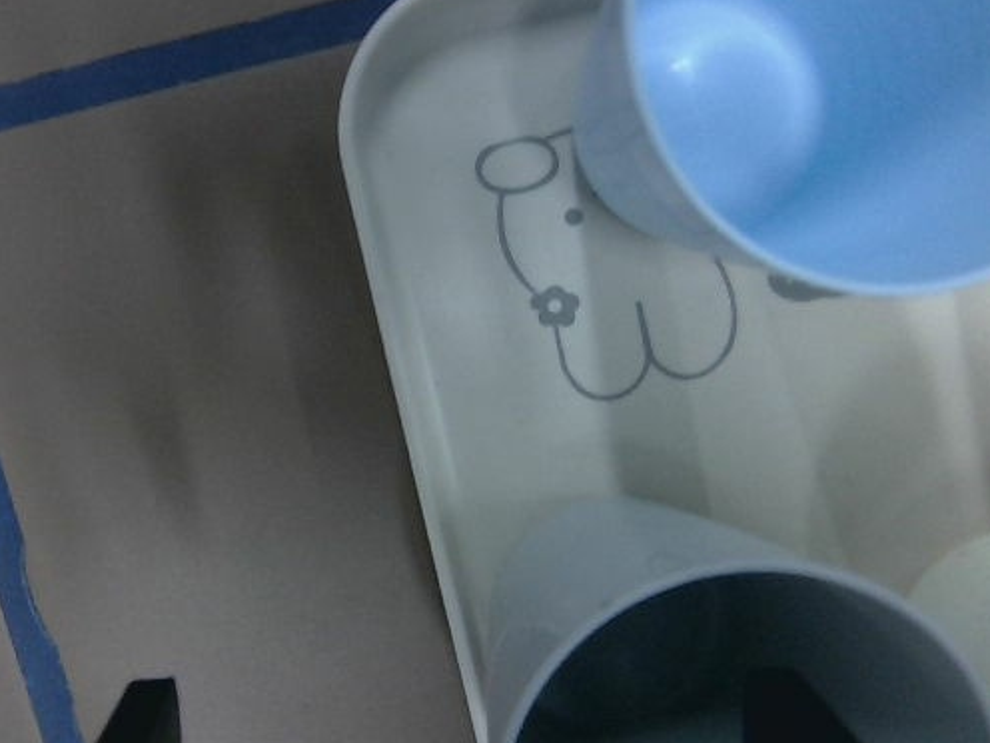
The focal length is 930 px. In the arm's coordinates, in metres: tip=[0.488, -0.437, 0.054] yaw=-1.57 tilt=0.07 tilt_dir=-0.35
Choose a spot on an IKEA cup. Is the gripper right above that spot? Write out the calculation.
IKEA cup: at (661, 654)
Spot straight below the gripper: (437, 610)
Gap right in the image ≈ 0.051 m
Gap up in the image ≈ -0.011 m
Image right, in the arm's axes = (cos(yaw), sin(yaw)) = (cos(-1.57), sin(-1.57)) = (0.001, -1.000)
Image up, in the arm's axes = (-sin(yaw), cos(yaw)) = (1.000, 0.001)
Move = gap right * image right + gap up * image up = 0.051 * (0.001, -1.000) + (-0.011) * (1.000, 0.001) = (-0.011, -0.051) m
New position = tip + move = (0.488, -0.437) + (-0.011, -0.051) = (0.477, -0.488) m
Distance to move = sqrt((-0.011)^2 + (-0.051)^2) = 0.052 m
Lined up (within 0.02 m)? 0.052 >= 0.02, so no
